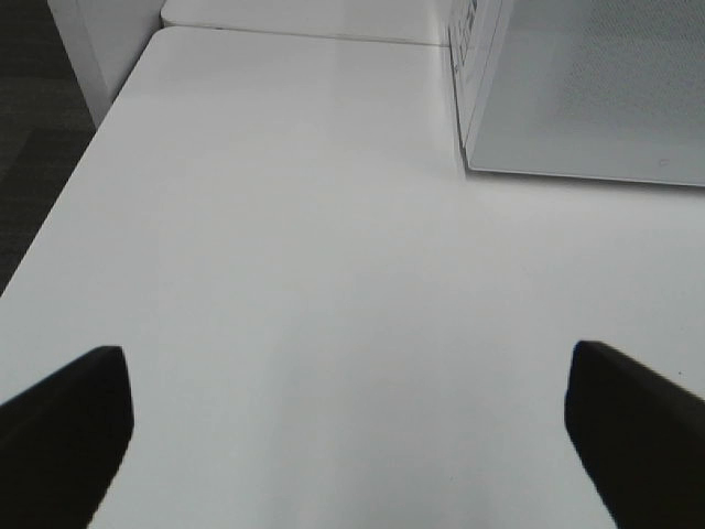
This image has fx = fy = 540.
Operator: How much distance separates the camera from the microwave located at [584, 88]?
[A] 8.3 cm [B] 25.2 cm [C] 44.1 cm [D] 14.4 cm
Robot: [C]
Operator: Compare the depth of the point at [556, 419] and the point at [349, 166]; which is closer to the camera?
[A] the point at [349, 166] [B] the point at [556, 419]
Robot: [B]
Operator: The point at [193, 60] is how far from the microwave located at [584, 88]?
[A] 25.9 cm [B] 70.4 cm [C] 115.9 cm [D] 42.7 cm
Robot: [D]
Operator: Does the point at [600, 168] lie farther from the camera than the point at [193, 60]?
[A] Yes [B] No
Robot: [B]
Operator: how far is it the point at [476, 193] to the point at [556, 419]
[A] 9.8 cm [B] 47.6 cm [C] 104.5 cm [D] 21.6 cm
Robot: [D]
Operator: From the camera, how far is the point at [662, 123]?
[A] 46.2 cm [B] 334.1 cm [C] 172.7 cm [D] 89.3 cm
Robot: [A]
